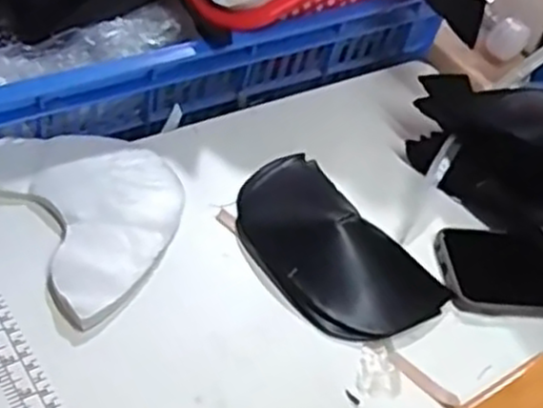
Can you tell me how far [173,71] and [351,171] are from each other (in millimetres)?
165

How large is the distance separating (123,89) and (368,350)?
27.7cm

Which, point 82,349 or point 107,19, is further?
point 107,19

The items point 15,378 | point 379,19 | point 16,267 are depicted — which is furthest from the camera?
point 379,19

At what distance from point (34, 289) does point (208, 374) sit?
12.6 cm

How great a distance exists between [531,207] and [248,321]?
0.776 feet

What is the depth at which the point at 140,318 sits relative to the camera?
0.48 meters

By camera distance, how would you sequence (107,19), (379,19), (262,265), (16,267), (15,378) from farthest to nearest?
(379,19)
(107,19)
(262,265)
(16,267)
(15,378)

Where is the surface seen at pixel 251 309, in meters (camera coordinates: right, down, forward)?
(-0.013, 0.073, 0.516)

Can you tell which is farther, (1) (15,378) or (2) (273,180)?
(2) (273,180)

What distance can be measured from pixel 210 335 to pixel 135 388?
64 mm

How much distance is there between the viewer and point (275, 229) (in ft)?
1.80

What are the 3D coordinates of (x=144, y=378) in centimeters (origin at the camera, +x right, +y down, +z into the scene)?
(-7.9, 10.8, 45.6)

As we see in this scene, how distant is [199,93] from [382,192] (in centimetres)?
18.1

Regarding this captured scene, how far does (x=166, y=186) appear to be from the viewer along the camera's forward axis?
563 millimetres

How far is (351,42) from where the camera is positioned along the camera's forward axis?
0.73 meters

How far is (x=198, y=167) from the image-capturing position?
1.969 ft

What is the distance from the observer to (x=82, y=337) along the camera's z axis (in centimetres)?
46.5

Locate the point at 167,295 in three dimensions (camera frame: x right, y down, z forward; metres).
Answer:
(-0.070, 0.061, 0.501)

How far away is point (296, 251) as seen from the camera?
20.91 inches

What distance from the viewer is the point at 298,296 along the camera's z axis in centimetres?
51.9

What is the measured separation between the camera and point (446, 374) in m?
0.51

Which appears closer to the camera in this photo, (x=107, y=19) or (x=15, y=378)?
(x=15, y=378)
